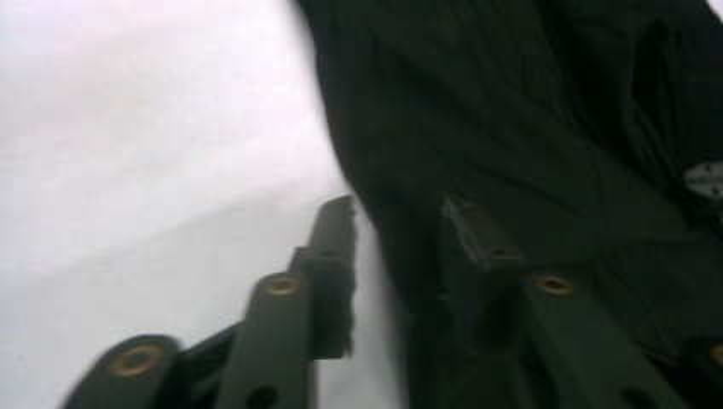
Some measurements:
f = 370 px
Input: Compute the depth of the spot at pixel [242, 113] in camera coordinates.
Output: ~0.132 m
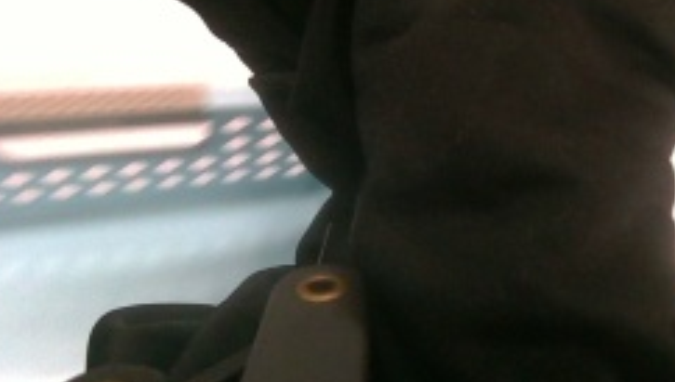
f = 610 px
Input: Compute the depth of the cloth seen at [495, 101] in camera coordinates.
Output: ~0.066 m
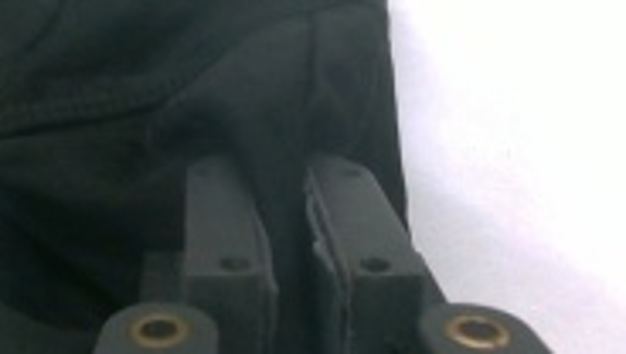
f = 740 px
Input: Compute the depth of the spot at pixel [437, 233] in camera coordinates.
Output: ~0.174 m
